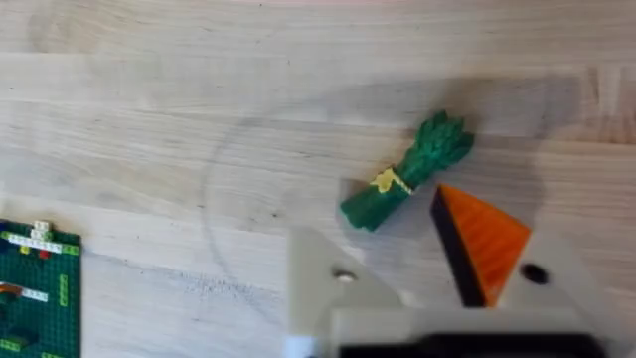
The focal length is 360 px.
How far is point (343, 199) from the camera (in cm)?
27.3
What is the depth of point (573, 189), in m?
0.231
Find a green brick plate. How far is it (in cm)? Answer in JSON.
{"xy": [35, 289], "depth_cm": 36.0}
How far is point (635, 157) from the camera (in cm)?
22.0
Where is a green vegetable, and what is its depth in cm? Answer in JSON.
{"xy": [407, 172], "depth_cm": 23.7}
